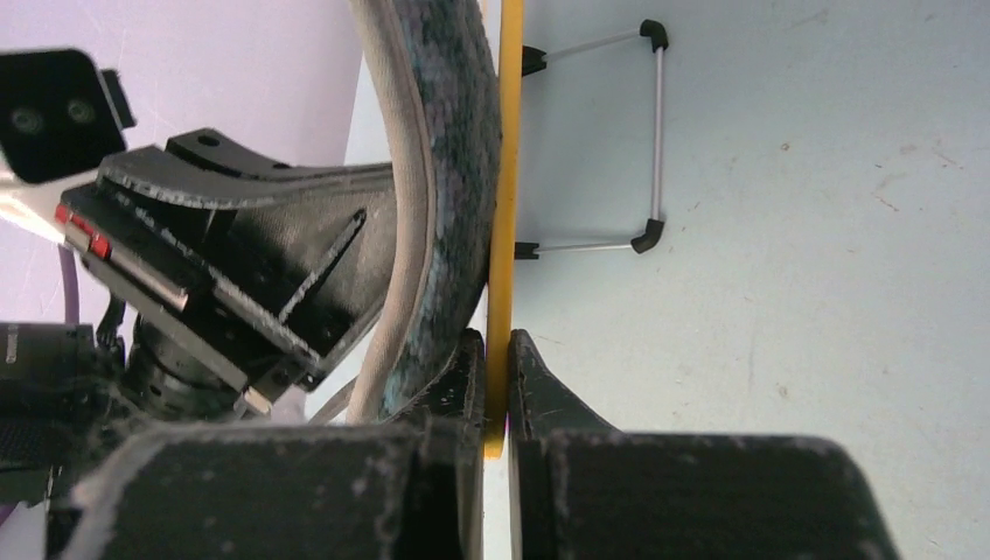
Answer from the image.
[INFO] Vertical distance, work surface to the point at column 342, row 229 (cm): 22.3
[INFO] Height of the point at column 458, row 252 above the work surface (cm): 22.5
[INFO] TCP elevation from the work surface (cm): 19.4
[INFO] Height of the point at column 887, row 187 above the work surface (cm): 0.0
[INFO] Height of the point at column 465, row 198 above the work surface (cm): 22.7
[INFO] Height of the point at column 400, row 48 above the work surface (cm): 25.2
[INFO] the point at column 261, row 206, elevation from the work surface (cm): 24.3
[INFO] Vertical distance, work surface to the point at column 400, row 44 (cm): 25.3
